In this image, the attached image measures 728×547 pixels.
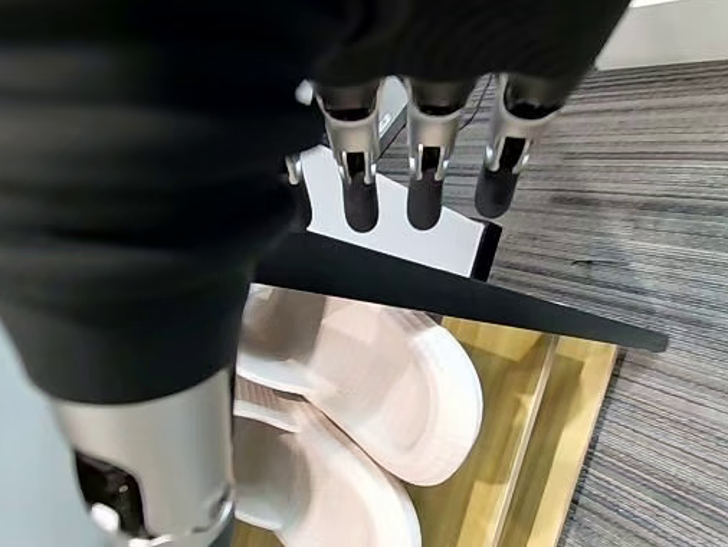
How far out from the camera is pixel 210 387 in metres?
0.061

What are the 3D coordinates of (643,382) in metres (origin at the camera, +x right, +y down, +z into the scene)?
(0.335, 0.132, 0.558)

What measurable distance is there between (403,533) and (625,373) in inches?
18.35

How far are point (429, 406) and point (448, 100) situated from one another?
5.43 inches

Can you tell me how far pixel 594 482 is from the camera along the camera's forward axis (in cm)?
56.9

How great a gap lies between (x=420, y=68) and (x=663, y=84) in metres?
0.673

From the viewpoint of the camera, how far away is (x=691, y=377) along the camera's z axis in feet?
1.733

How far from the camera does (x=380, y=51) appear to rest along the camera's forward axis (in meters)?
0.071

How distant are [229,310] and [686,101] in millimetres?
695

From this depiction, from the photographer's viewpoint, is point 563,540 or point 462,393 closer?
point 462,393

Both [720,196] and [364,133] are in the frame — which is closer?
[364,133]

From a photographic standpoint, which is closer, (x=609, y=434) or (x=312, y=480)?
(x=312, y=480)

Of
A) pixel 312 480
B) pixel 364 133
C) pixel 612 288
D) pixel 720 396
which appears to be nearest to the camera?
pixel 364 133

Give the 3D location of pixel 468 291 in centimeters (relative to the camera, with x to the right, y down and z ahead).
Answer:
(5.4, 1.0, 24.1)

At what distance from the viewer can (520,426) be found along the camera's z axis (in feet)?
1.340

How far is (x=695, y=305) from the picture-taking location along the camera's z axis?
54.1 centimetres

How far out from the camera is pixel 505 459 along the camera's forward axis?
1.345 feet

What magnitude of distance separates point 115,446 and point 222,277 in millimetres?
27

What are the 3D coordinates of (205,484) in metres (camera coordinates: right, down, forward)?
(-0.024, 0.032, 0.065)

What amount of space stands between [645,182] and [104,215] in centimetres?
67.9

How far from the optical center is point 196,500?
0.213 feet

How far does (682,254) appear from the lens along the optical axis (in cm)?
56.1

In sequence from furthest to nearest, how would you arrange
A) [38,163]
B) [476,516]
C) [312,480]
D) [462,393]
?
[476,516]
[312,480]
[462,393]
[38,163]
